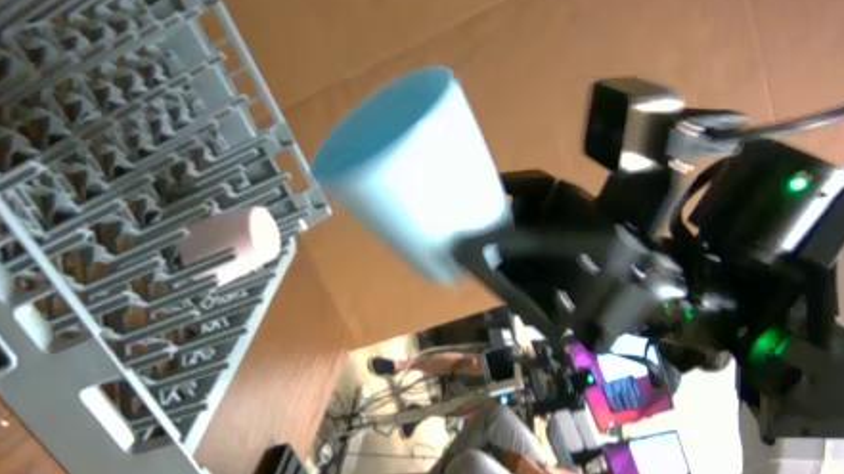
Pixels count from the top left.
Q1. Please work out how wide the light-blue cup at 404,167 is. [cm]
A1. 8.2 centimeters.

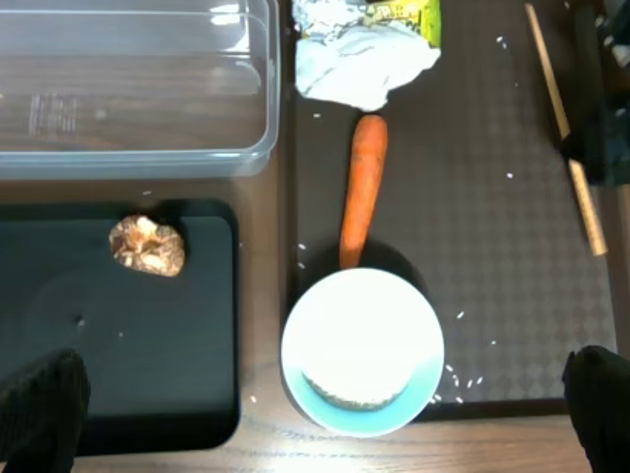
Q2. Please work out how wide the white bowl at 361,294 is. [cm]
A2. 12.0 centimeters.

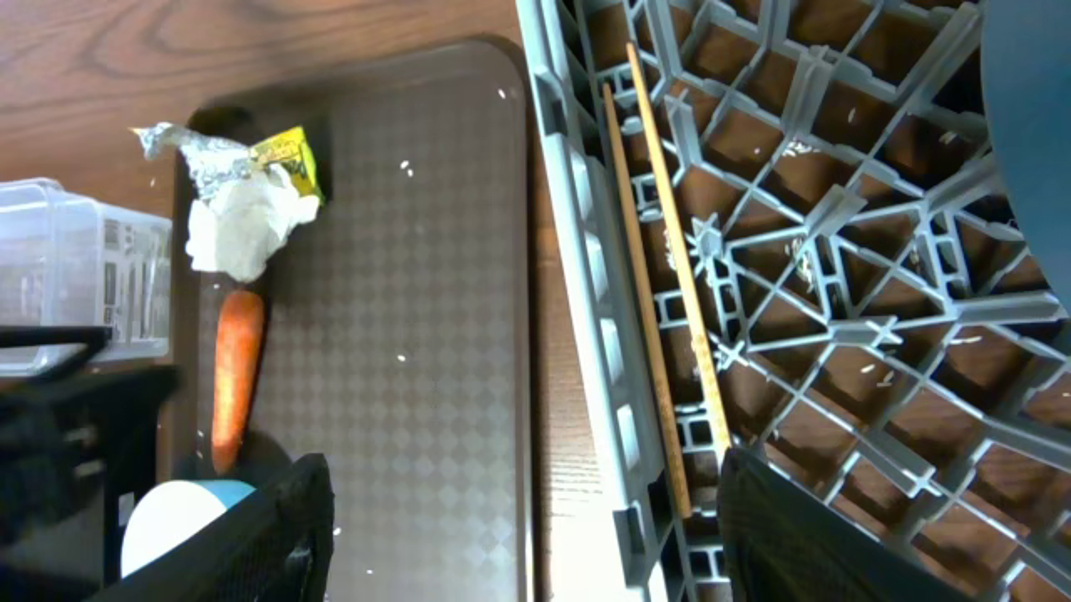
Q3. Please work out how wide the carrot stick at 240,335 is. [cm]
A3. 2.7 centimeters.

